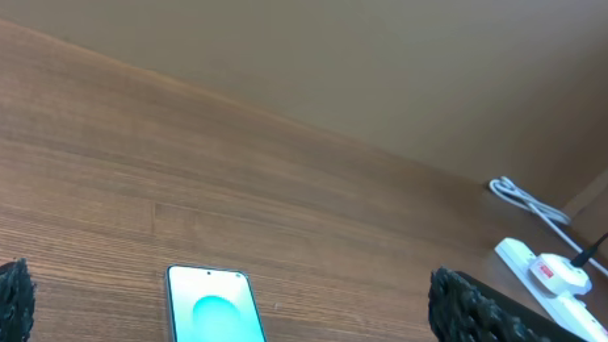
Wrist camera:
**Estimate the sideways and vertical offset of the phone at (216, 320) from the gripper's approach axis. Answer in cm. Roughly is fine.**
Shift 2 centimetres left and 18 centimetres down.

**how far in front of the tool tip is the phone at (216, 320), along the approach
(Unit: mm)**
That'd be 143 millimetres.

